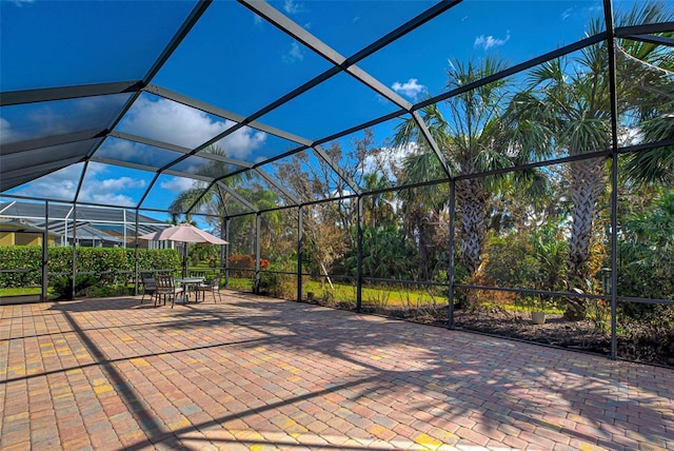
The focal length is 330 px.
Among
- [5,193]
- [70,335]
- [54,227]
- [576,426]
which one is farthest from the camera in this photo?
[54,227]

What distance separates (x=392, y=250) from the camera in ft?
44.9

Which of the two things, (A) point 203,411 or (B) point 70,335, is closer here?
(A) point 203,411

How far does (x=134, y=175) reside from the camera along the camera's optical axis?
32.4 ft

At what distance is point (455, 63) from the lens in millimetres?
6383

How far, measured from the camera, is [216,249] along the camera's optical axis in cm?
1666

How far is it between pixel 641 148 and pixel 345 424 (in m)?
4.91

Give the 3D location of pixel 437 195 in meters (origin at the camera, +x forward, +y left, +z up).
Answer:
(10.27, -3.11, 0.93)

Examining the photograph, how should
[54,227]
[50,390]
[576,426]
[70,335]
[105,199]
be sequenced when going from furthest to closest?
[54,227] > [105,199] > [70,335] > [50,390] > [576,426]

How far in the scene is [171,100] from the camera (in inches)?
218

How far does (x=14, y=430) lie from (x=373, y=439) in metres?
2.89

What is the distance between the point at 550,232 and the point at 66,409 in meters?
10.5

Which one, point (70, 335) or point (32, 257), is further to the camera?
point (32, 257)

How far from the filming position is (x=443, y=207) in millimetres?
14391

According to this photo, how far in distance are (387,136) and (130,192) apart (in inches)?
431

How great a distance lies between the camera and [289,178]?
16.5m

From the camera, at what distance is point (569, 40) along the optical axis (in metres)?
4.21

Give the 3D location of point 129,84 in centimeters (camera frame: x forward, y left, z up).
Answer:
(468, 293, 198)

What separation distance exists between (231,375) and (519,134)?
704 cm

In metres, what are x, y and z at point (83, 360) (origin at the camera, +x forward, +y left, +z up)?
(4.40, 3.35, -1.79)

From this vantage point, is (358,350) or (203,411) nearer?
(203,411)

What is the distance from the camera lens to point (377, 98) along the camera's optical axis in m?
5.29

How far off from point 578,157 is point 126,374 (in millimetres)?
6613
